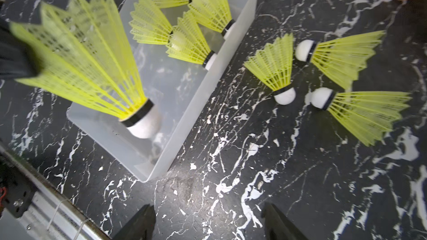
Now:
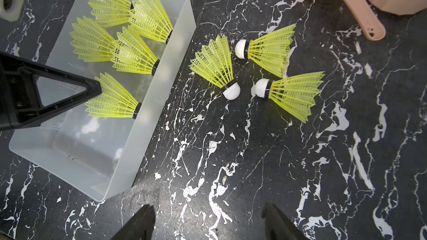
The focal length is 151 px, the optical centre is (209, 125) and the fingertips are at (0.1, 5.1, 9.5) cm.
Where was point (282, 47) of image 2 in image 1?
[359, 57]
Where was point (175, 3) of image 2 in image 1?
out of view
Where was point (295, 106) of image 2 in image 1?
[362, 126]
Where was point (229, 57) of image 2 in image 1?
[291, 59]
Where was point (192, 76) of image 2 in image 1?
[241, 72]
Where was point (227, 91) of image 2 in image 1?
[282, 95]
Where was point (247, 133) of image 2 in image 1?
[293, 142]
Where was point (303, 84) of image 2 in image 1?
[379, 104]
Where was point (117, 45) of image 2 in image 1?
[173, 30]
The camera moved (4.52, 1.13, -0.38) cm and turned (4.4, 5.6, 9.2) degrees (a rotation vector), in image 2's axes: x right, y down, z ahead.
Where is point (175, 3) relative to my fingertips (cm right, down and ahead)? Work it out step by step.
In image 1: out of view, so can't triangulate
Depth by eye ≈ 23.0 cm
Right of the camera ≈ -5.1 cm
Down from the camera ≈ -17.5 cm
From the fingertips = (right, down, depth) - fingertips = (-5.1, -17.5, 23.0) - (0.1, 5.1, 9.5) = (-5.2, -22.6, 13.5) cm
Would the fingertips close on that exact spot? no
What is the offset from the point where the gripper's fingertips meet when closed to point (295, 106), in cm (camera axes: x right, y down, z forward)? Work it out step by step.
In image 1: (362, 126)
Lens distortion: small
Corrected for the turn = (362, 126) rotated by (-4.4, -5.6, -9.2) degrees = (334, 116)
Shift in x = 334 - 295 = 39 px
Pixels from centre = 334 - 209 = 125 px
Depth = (focal length × move right - pixels from centre × move ahead) / shift = (151 × 4.52 - 125 × (-0.38)) / 39 = (682.52 - (-47.5)) / 39 = 730.02 / 39 = 18.7 cm
Right of the camera ≈ 10.8 cm
Down from the camera ≈ -2.2 cm
From the fingertips = (right, down, depth) - fingertips = (10.8, -2.2, 18.7) - (0.1, 5.1, 9.5) = (10.7, -7.3, 9.2) cm
Would the fingertips close on that exact spot? no
